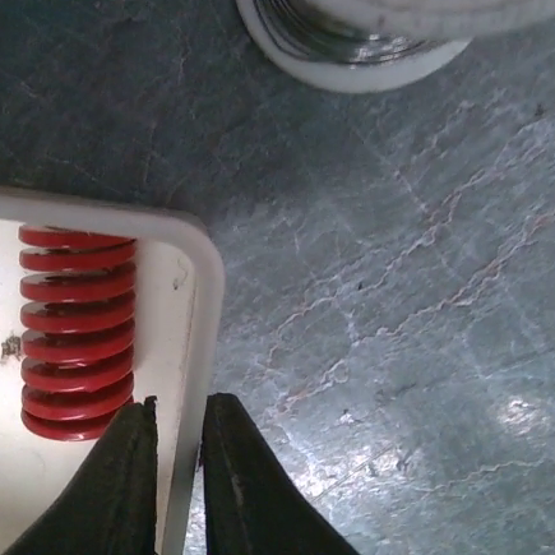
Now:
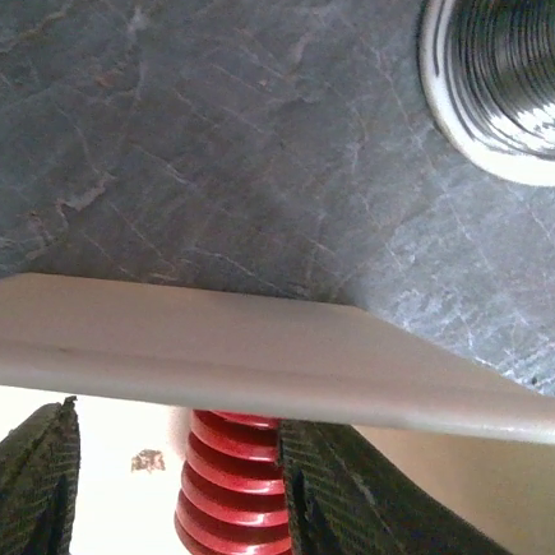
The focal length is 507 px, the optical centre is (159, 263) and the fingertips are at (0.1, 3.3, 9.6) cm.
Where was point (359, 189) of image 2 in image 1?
[185, 100]
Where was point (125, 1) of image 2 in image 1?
out of view
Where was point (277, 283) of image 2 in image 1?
[118, 188]
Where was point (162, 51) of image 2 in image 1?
out of view
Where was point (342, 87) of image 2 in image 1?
[166, 6]
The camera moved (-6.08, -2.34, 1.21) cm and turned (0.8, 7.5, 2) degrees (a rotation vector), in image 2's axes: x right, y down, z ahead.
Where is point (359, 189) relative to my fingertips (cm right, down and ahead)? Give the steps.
Same point in image 1: (185, 100)
Lens distortion: small
With the camera's turn undone = (185, 100) rotated by (-0.8, -7.5, -2) degrees = (113, 108)
Shift in x = 113 - 359 = -246 px
Pixels from centre = 113 - 159 = -46 px
Depth = (focal length * move right - pixels from centre * move ahead) / shift = (507 * (-6.08) - (-46) * 1.21) / (-246) = (-3082.56 - (-55.66)) / (-246) = -3026.9 / (-246) = 12.3 cm
Right of the camera = (x - centre x) * depth / focal length = (359 - 159) * 12.3 / 507 = 4.9 cm
Down from the camera = (y - centre y) * depth / focal length = (189 - 263) * 12.3 / 507 = -1.8 cm
From the fingertips = (right, down, depth) - fingertips = (4.9, -1.8, 12.3) - (0.1, 3.3, 9.6) = (4.8, -5.1, 2.7) cm
Between the fingers? no
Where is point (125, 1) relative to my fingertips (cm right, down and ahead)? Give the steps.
Same point in image 1: out of view, so can't triangulate
Depth by eye ≈ 11.7 cm
Right of the camera = (x - centre x) * depth / focal length = (125 - 159) * 11.7 / 507 = -0.8 cm
Down from the camera = (y - centre y) * depth / focal length = (1 - 263) * 11.7 / 507 = -6.0 cm
From the fingertips = (right, down, depth) - fingertips = (-0.8, -6.0, 11.7) - (0.1, 3.3, 9.6) = (-0.9, -9.3, 2.1) cm
Between the fingers? no
